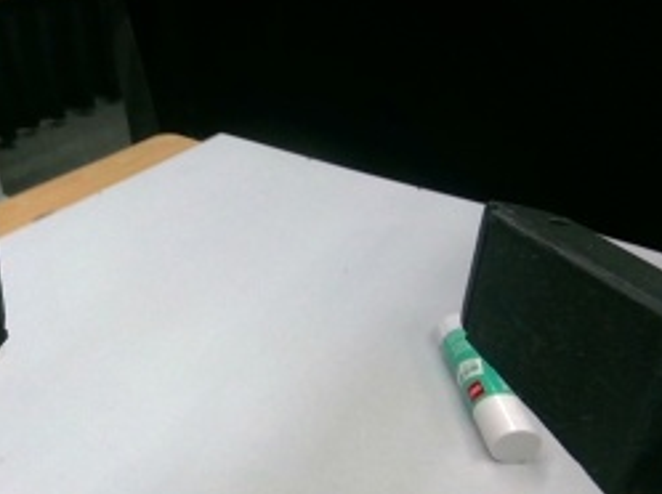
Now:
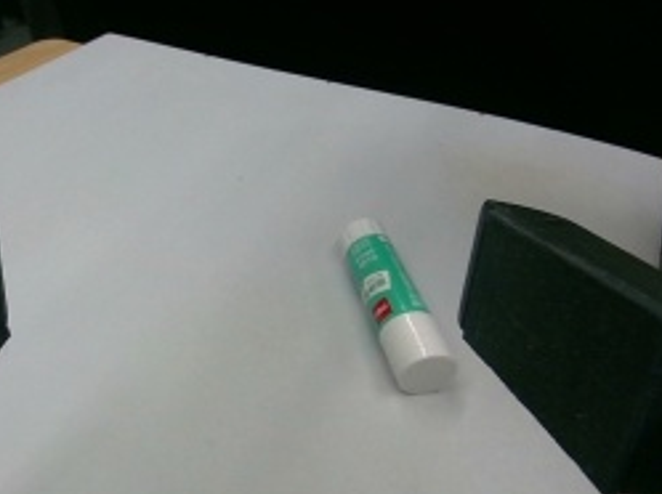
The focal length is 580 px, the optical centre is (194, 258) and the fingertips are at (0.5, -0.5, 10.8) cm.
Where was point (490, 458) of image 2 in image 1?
out of view
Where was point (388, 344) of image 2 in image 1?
[481, 419]
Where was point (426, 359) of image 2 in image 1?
[514, 433]
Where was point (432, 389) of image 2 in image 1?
[519, 459]
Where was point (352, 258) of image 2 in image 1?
[448, 346]
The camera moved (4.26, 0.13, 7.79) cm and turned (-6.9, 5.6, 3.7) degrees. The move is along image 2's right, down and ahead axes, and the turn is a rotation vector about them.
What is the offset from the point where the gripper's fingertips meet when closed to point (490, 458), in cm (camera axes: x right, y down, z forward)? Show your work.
Match in image 1: out of view, so can't triangulate
Depth ≈ 22.3 cm
Right of the camera ≈ 11.5 cm
Down from the camera ≈ 7.8 cm
Offset = (right, down, depth) - fingertips = (11.5, 7.8, 22.3) - (0.5, -0.5, 10.8) = (11.0, 8.3, 11.5) cm
Is that point where the fingertips would close? no
